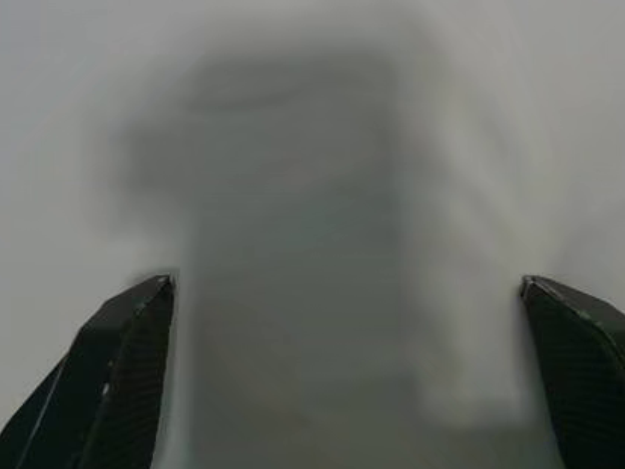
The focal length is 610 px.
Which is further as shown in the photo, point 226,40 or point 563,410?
point 226,40

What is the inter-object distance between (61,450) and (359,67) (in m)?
0.08

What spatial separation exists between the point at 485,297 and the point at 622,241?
27 millimetres

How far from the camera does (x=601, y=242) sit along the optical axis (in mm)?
113

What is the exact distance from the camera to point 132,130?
4.89 inches

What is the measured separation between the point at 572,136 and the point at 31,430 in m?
0.10

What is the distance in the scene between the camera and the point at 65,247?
0.12 meters

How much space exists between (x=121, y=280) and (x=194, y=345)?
0.02 m

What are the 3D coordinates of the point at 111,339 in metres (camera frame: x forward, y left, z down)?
(0.084, 0.028, 0.014)

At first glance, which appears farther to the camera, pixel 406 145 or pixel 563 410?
pixel 406 145

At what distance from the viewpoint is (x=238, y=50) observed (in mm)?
123

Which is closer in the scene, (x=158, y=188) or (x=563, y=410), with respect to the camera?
(x=563, y=410)

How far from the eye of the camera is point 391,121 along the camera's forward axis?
0.12 metres

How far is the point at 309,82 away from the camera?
12.0cm

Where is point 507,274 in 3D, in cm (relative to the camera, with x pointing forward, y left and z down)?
(11.4, -3.6, 0.7)

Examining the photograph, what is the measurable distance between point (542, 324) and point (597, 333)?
0.02m

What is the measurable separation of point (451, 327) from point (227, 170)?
0.172 ft

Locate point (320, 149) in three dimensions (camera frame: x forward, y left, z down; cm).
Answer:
(11.9, -0.1, -1.7)

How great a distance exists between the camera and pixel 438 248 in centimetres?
11.5

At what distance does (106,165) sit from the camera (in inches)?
4.88

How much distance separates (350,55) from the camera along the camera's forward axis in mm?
119
